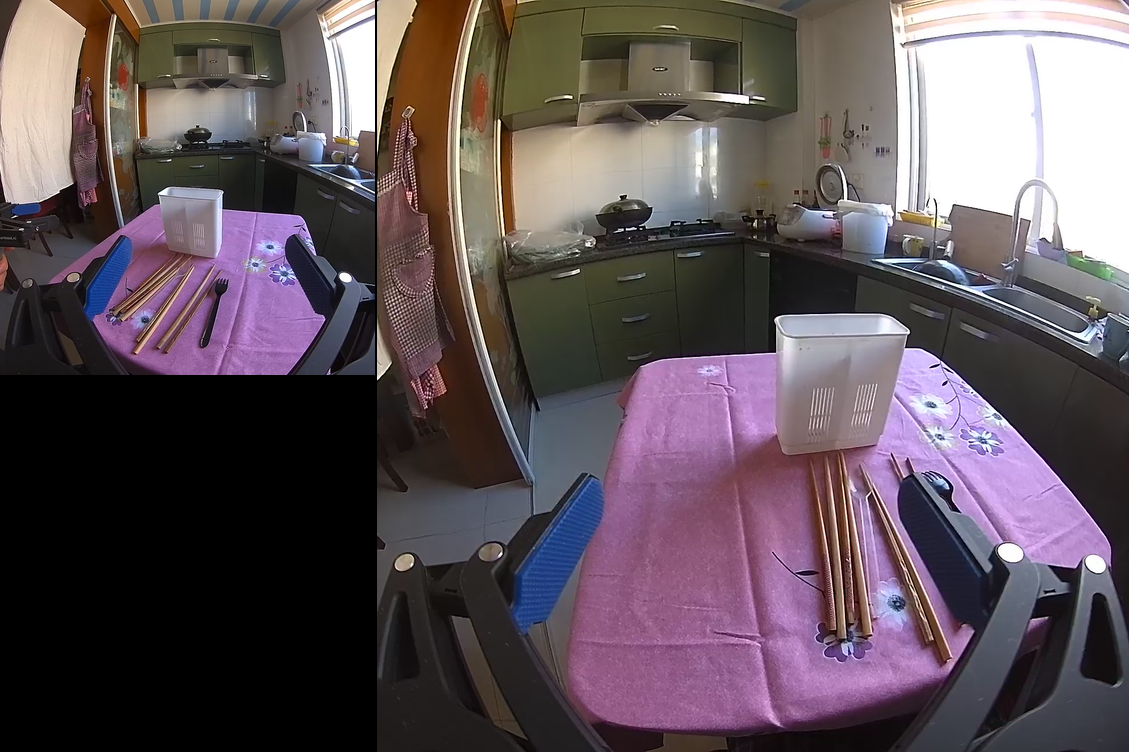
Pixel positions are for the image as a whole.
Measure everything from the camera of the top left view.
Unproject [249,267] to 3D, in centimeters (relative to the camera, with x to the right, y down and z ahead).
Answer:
(13.8, 18.3, 38.4)

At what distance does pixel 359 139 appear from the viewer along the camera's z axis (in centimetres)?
90.1

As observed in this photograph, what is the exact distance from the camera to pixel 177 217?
0.43 meters

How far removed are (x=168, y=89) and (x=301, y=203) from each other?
2.08 metres

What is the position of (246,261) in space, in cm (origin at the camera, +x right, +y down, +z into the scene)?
(13.5, 17.6, 40.5)

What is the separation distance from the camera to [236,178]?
1.97 meters

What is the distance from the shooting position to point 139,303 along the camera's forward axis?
11.96 inches

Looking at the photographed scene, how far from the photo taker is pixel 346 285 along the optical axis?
0.05m

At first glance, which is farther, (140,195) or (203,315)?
(140,195)

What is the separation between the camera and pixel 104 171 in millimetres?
1428

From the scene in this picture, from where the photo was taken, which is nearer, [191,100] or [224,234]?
[224,234]

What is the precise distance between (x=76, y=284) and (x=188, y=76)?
209.0 centimetres

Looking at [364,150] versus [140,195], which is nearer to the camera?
[364,150]

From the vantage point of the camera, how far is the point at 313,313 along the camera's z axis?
222 millimetres

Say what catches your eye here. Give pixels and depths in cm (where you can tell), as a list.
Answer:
- white slotted utensil holder [191,221]: 41.6 cm
- wok [197,134]: 200.0 cm
- sliding glass door [121,137]
- purple flowered tablecloth [268,305]: 27.0 cm
- black plastic fork [213,311]: 27.9 cm

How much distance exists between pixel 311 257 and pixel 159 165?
76.42 inches

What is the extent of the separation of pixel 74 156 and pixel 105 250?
112.0 cm

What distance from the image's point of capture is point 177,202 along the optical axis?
0.41 meters
